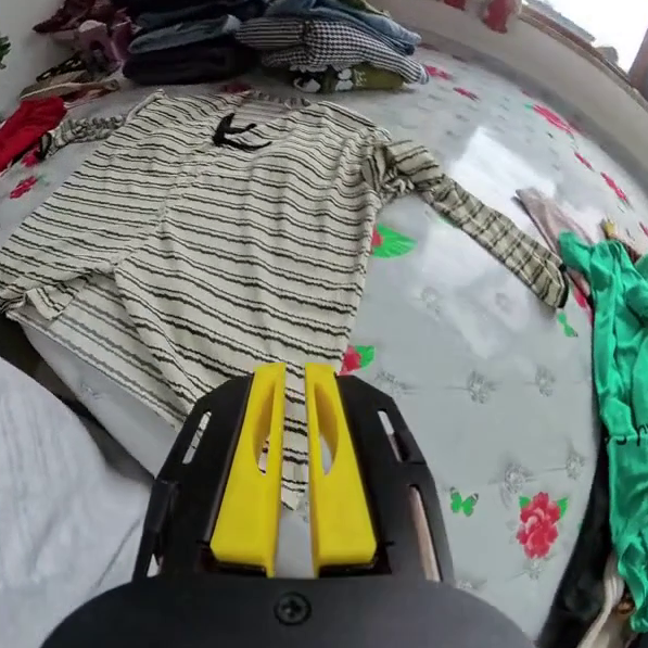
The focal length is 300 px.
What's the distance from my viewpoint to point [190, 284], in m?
0.391 m
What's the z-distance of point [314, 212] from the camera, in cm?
47.9 cm
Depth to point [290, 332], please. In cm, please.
37.9 cm
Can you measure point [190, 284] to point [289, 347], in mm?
165 mm
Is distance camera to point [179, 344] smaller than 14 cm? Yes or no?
no
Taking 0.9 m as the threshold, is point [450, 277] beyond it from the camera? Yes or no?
no
